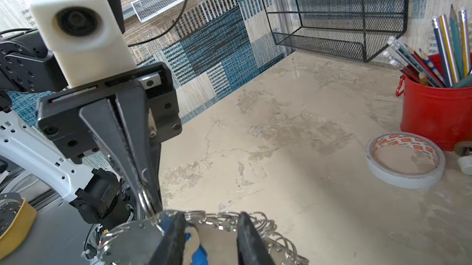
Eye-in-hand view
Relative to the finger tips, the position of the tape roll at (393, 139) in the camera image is higher.
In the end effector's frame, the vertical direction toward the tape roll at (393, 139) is down.
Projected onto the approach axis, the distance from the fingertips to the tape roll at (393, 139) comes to 8.9 inches.
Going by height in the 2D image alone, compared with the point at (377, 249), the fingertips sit higher.
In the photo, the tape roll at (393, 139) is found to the right of the gripper.
